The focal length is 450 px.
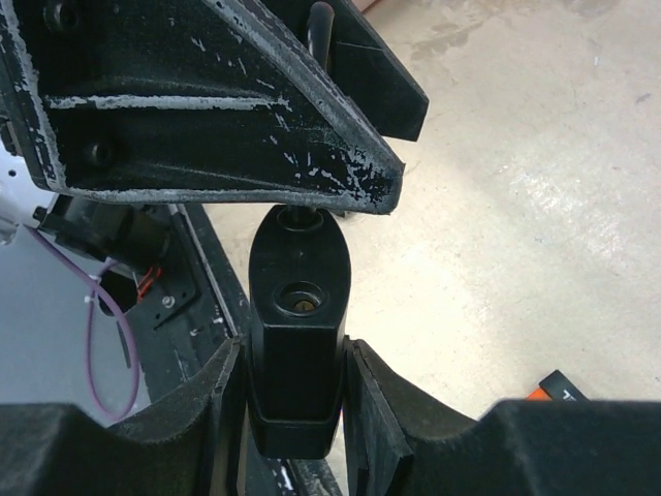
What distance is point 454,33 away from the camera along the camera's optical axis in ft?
1.536

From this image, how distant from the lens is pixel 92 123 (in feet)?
0.336

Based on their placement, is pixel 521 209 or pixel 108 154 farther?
pixel 521 209

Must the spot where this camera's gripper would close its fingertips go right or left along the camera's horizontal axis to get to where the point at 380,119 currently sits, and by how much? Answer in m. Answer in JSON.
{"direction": "right", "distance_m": 0.026}

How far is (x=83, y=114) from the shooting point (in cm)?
10.0

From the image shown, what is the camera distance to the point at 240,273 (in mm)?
472

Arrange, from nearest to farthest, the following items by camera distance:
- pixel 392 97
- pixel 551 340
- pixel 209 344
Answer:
pixel 392 97 → pixel 551 340 → pixel 209 344

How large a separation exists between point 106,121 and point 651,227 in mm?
354

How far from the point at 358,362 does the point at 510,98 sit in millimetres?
377

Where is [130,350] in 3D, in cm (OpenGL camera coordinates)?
(-22.0, -11.3, -47.7)

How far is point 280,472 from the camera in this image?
362mm

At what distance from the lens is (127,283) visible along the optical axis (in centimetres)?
52.4

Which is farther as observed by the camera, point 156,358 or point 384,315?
point 156,358

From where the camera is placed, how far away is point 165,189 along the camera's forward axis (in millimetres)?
107

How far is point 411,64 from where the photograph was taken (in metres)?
0.478

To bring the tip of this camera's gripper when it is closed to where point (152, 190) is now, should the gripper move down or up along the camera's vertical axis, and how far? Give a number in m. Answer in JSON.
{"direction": "up", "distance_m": 0.042}

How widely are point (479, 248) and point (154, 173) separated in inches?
12.21

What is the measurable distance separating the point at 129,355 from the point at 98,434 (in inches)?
19.91

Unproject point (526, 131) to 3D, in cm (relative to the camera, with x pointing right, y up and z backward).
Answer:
(16.6, 9.9, -39.3)

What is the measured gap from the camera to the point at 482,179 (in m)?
0.393

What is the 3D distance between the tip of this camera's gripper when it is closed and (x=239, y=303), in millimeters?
323

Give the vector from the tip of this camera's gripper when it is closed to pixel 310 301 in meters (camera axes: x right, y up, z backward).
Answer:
(0.005, 0.015, 0.037)

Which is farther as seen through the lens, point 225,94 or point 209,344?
point 209,344

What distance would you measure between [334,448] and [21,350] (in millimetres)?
479

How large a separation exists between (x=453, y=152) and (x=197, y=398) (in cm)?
37.8

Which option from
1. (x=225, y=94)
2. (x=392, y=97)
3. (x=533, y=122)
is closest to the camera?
(x=225, y=94)

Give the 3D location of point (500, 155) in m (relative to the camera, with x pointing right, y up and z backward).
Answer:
(0.145, 0.079, -0.395)
